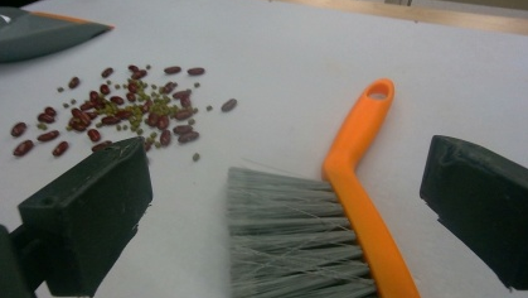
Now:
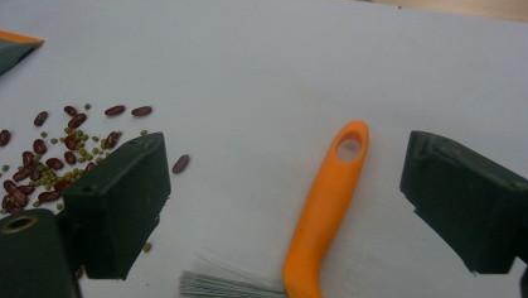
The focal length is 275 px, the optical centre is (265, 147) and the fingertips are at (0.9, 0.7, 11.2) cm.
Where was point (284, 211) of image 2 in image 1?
[320, 138]
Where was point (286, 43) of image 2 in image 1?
[320, 38]
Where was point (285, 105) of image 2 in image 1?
[320, 73]
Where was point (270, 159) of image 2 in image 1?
[307, 105]
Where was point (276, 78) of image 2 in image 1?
[312, 58]
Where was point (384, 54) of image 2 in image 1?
[405, 48]
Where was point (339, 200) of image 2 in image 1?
[372, 122]
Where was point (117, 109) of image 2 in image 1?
[174, 69]
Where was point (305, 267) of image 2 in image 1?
[344, 161]
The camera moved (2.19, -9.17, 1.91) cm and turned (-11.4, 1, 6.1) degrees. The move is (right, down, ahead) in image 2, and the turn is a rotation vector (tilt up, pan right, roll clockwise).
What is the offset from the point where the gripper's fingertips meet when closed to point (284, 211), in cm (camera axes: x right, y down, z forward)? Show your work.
Match in image 1: (320, 138)
Lens distortion: small
With the camera's turn undone = (320, 138) rotated by (11.4, -1, -6.1) degrees = (312, 77)
Disparity in y = 77 − 211 = -134 px
Pixels from centre = 77 − 147 = -70 px
Depth = (focal length × move down − pixels from centre × move ahead) / disparity = (275 × (-9.17) − (-70) × 1.91) / (-134) = (-2521.75 − (-133.7)) / (-134) = -2388.05 / (-134) = 17.8 cm
Right of the camera = (x − centre x) × depth / focal length = (284 − 265) × 17.8 / 275 = 1.2 cm
Down from the camera = (y − centre y) × depth / focal length = (211 − 147) × 17.8 / 275 = 4.1 cm
Offset = (right, down, depth) − fingertips = (1.2, 4.1, 17.8) − (0.9, 0.7, 11.2) = (0.3, 3.4, 6.6) cm
If I closed now, would that point be between the fingertips? no
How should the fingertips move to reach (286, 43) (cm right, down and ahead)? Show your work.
Match in image 1: (320, 38)
Lens distortion: small
With the camera's turn undone = (320, 38) rotated by (11.4, -1, -6.1) degrees = (305, -37)
Disparity in y = -37 − 43 = -80 px
Pixels from centre = -37 − 147 = -184 px
Depth = (focal length × move down − pixels from centre × move ahead) / disparity = (275 × (-9.17) − (-184) × 1.91) / (-80) = (-2521.75 − (-351.44)) / (-80) = -2170.31 / (-80) = 27.1 cm
Right of the camera = (x − centre x) × depth / focal length = (286 − 265) × 27.1 / 275 = 2.1 cm
Down from the camera = (y − centre y) × depth / focal length = (43 − 147) × 27.1 / 275 = -10.2 cm
Offset = (right, down, depth) − fingertips = (2.1, -10.2, 27.1) − (0.9, 0.7, 11.2) = (1.2, -10.9, 15.9) cm
If I closed now, would that point be between the fingertips? no
